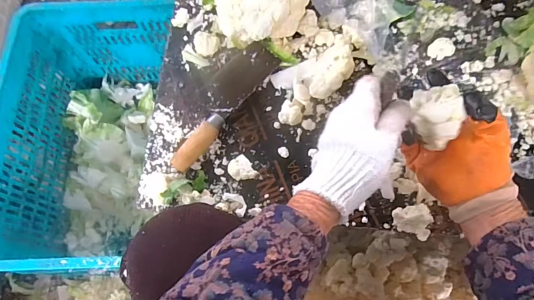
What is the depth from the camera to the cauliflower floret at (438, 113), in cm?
38.4
